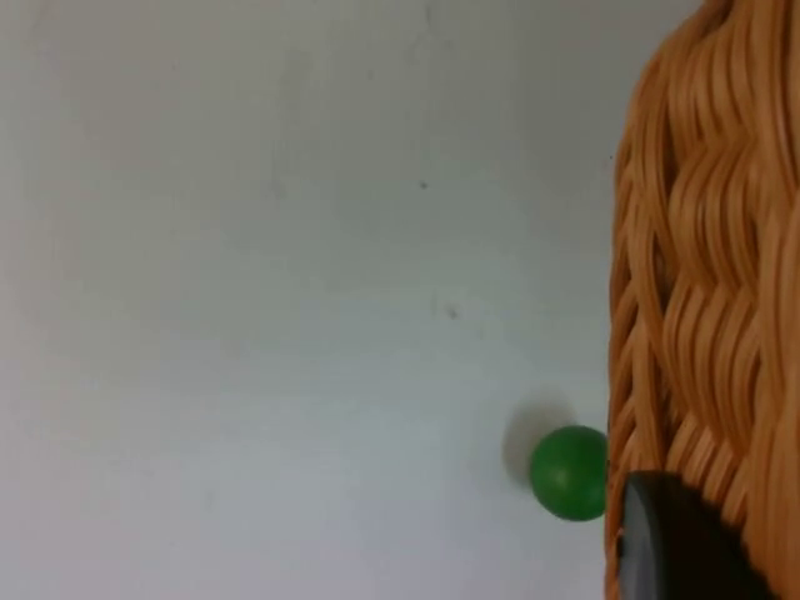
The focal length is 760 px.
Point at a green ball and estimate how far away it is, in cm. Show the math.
Position in the image: (568, 461)
Edges: (568, 426), (568, 519)
Size in the image = 519 - 426 = 93 px
Actual size ≈ 4.2 cm
Distance = focal length × actual size / size in the image = 760 × 4.2 / 93 = 34.3 cm
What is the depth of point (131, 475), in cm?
29.4
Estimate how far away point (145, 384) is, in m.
0.29
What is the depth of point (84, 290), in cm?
28.0
